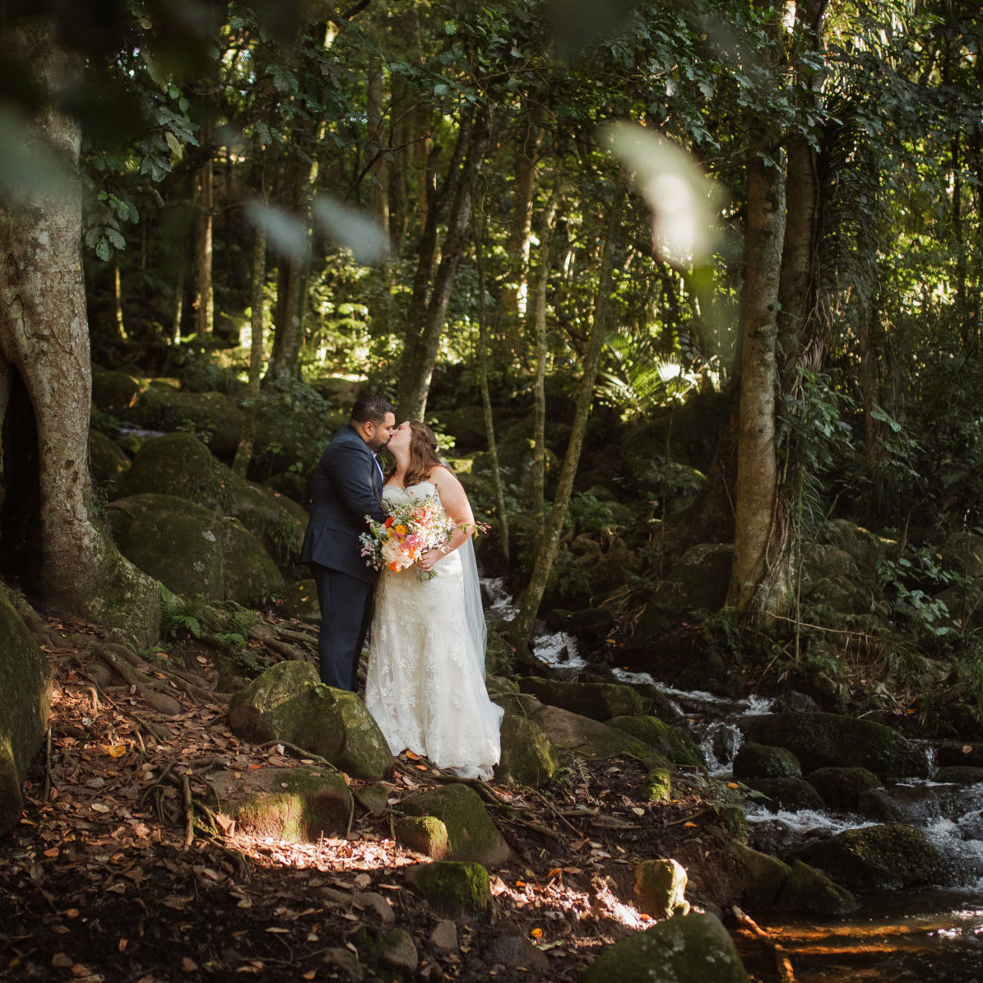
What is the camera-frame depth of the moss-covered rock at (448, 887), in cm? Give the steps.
Edge pixels: (406, 880), (489, 884)
Actual size across the line of sight ≈ 40.3 cm
Size in the image = √((489 − 406)² + (884 − 880)²) = 83 px
Focal length ≈ 1130 px
Distance = focal length × actual size / size in the image = 1130 × 40.3 / 83 = 548.7 cm
